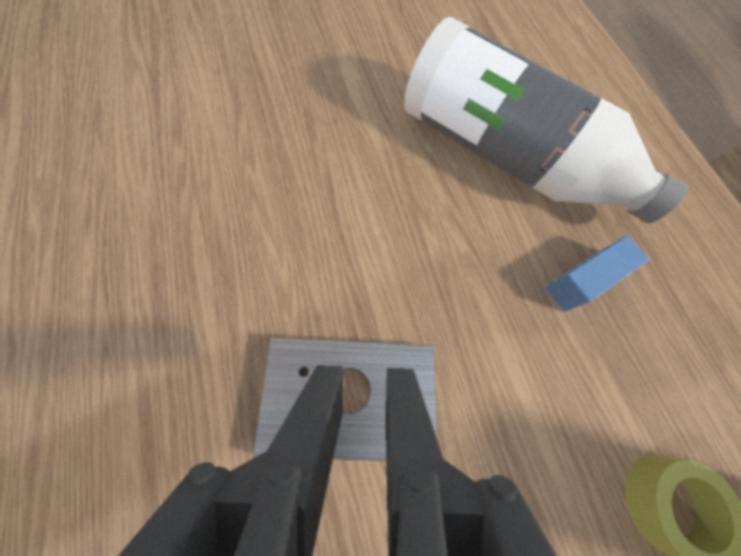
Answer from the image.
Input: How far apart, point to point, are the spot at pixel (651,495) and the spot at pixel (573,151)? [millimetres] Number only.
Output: 193
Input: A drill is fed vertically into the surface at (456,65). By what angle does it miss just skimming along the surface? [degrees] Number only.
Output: 53
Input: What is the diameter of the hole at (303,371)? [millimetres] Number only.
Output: 6
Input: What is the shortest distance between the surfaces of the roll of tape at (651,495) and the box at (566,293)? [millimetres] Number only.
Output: 90
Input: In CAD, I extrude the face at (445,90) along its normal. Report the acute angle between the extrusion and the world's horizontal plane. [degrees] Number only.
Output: 26
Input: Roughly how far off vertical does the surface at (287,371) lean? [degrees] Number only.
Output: 90
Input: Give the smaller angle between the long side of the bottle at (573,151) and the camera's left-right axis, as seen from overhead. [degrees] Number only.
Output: 35
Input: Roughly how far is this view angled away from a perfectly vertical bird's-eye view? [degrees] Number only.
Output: 22
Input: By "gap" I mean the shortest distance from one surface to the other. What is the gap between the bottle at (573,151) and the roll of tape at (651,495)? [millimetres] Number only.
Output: 141
